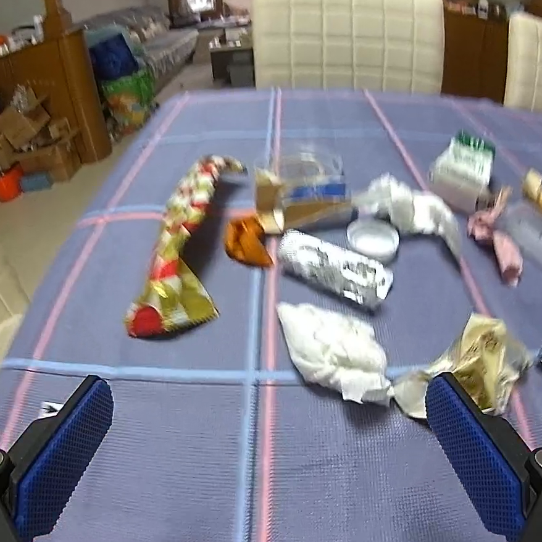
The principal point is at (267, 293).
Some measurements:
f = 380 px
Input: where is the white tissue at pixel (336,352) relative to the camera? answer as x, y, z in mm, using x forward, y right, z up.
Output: (192, 35, -39)
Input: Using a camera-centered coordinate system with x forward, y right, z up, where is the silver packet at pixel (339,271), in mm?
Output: (240, 45, 3)
